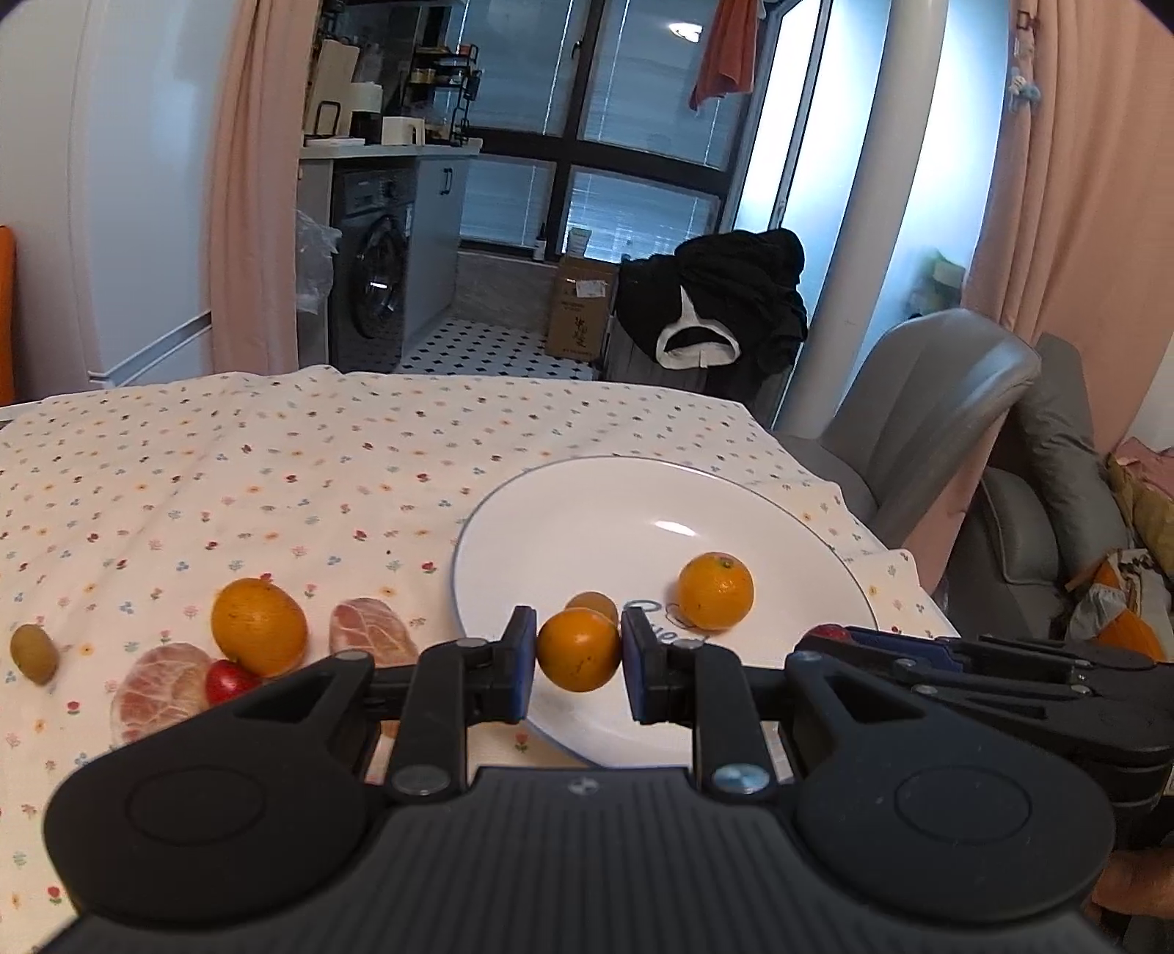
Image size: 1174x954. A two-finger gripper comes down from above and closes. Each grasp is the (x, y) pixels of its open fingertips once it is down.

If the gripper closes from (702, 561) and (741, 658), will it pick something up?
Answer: Yes

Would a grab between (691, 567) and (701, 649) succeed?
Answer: Yes

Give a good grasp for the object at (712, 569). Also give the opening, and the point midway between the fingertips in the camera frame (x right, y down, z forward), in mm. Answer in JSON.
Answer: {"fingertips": [[657, 602], [758, 620]], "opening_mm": 54, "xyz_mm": [63, 60, 263]}

